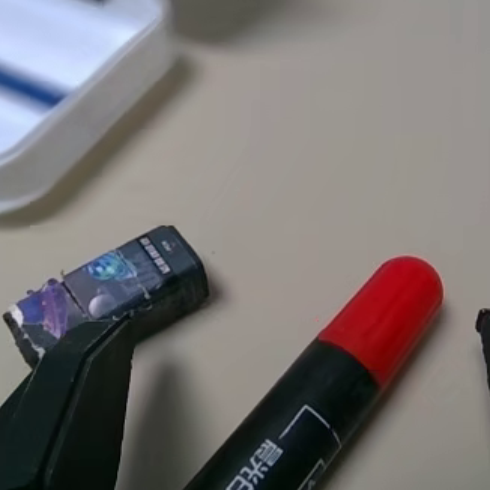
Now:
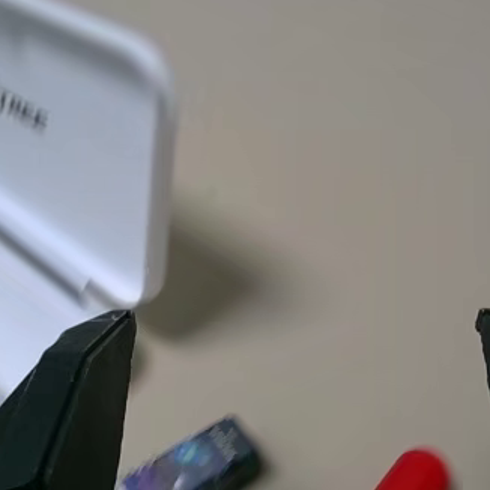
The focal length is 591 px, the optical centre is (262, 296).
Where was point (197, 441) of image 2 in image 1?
[122, 252]
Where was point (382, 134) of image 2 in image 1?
out of view
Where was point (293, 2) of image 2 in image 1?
out of view
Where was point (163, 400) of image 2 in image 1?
[85, 214]
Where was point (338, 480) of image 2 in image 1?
[304, 301]
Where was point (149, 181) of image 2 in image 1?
out of view
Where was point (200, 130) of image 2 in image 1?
out of view
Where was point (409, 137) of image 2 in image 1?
out of view
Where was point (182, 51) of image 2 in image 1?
out of view
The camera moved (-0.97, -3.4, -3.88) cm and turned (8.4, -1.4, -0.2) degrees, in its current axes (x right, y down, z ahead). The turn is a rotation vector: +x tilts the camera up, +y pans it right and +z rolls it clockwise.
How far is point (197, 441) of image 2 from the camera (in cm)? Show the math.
Same point in image 1: (122, 252)
Lens distortion: small
Corrected for the turn = (122, 252) rotated by (-8.4, 1.4, 0.2) degrees = (137, 338)
Shift in y = 338 − 441 = -103 px
Pixels from centre = 338 − 296 = 42 px
Depth = (focal length × move down − pixels from centre × move ahead) ÷ shift = (591 × (-3.4) − 42 × (-3.88)) ÷ (-103) = (-2009.4 − (-162.96)) ÷ (-103) = -1846.44 ÷ (-103) = 17.9 cm
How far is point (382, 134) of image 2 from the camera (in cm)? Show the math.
Same point in image 1: out of view, so can't triangulate
Depth by eye ≈ 30.2 cm
